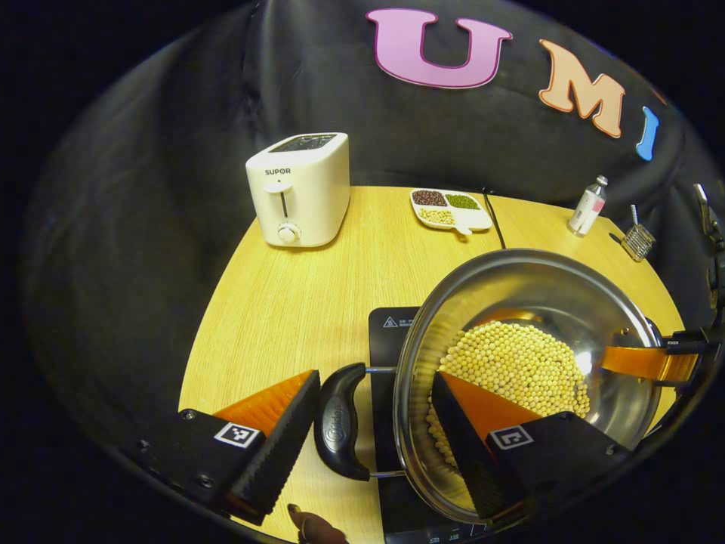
What is the distance between the table @ (303,301) and the spot at pixel (419,180), measured point to point? Answer: 46.2cm.
Find the distance between the cooktop @ (390,329) and the camera. Answer: 21.5cm.
Measure the beans @ (522,366) to the cooktop @ (390,329), straight line. Answer: 12.8cm.
What's the distance to the beans @ (522,366) from the camera position? Answer: 15.7cm.
